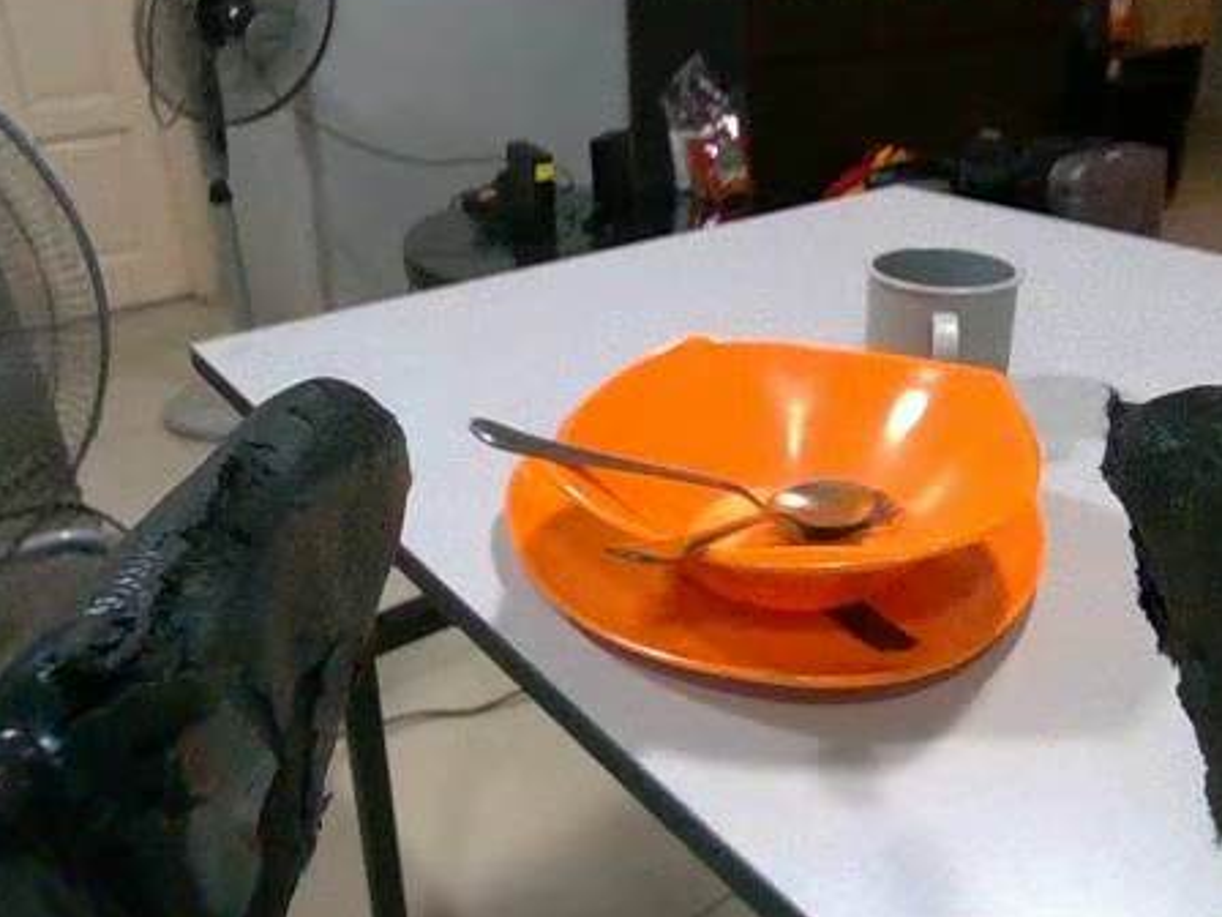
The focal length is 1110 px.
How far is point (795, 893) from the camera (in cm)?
29.2
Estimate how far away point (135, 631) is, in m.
0.061
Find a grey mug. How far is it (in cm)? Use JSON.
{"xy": [939, 309], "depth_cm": 52.4}
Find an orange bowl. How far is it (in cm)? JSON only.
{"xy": [770, 468], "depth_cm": 46.6}
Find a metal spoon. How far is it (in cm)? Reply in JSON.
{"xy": [827, 506], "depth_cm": 42.4}
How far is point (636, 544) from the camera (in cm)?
38.2
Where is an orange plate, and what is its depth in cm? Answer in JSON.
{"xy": [756, 620], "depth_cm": 39.2}
